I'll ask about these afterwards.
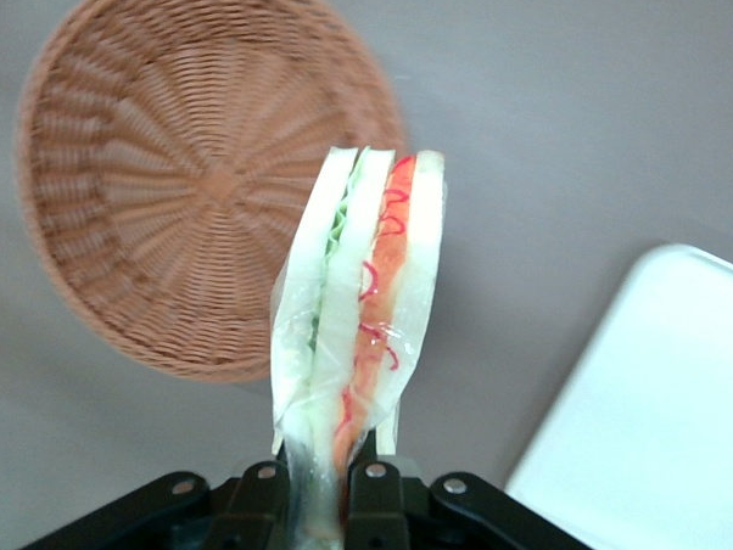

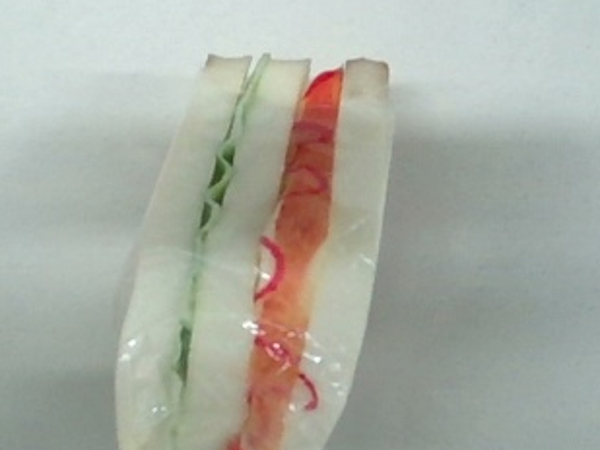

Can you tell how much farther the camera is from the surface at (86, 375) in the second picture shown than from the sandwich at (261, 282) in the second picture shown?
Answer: Approx. 4.8 in.
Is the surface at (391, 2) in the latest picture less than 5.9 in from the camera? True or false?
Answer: False.
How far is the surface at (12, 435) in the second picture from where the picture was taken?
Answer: Approx. 10.2 in.
